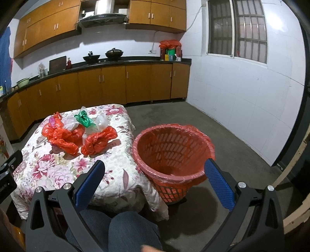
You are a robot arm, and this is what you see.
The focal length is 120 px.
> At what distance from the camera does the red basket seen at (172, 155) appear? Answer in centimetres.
55.6 cm
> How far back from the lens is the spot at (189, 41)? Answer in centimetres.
177.1 cm
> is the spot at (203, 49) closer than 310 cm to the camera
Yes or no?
yes
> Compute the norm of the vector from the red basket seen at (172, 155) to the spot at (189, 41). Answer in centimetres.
219.3 cm
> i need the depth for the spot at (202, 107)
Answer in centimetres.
192.3 cm
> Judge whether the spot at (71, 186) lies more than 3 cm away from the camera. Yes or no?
yes
